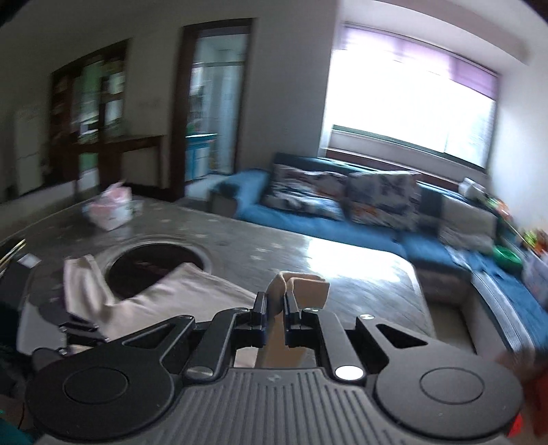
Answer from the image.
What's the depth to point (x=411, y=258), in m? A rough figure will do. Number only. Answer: 1.47
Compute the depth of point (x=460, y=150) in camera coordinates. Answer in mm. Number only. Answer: 2317
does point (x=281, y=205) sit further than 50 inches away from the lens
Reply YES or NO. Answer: YES.
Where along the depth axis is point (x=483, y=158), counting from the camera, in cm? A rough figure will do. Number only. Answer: 224
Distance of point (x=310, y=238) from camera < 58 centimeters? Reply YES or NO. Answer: NO.
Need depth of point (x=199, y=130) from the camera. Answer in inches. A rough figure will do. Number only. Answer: 157
